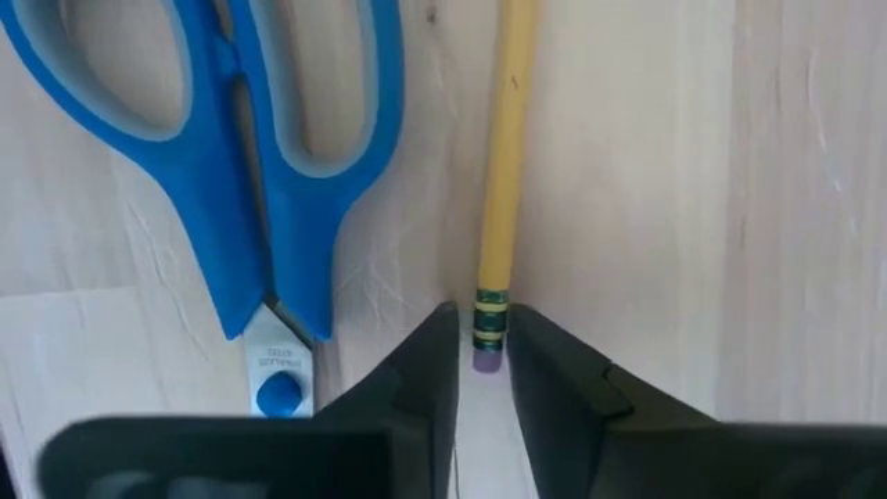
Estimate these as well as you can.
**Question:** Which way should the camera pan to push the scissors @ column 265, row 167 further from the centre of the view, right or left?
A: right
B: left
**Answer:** A

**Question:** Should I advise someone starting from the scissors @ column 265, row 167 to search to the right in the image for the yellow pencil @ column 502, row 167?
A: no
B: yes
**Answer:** B

